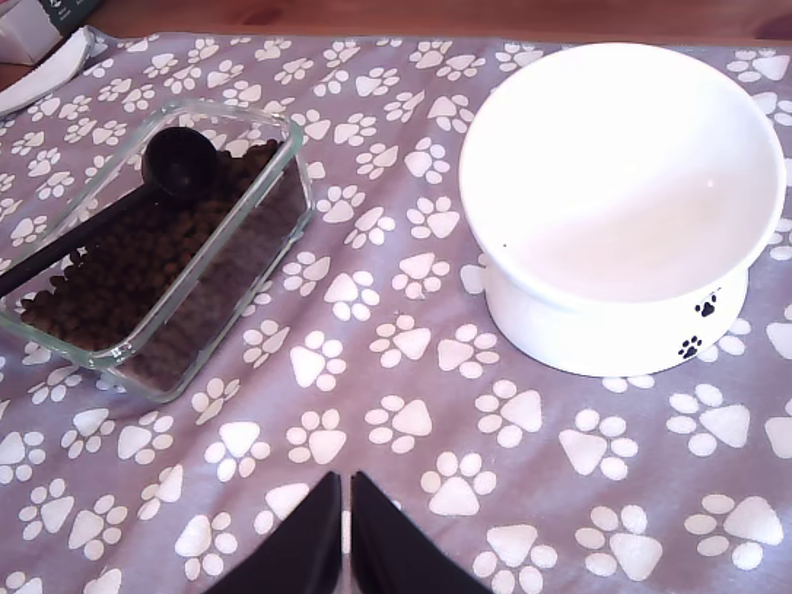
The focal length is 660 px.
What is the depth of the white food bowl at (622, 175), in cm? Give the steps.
Real size: about 14.9 cm
Edges: (590, 46), (669, 367)
Size in pixels = sqrt((669 - 590)^2 + (367 - 46)^2) = 331 px
Distance = focal length * real size / size in pixels = 660 * 14.9 / 331 = 29.7 cm
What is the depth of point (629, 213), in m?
0.307
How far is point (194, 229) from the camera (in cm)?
38.1
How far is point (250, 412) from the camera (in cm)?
34.8
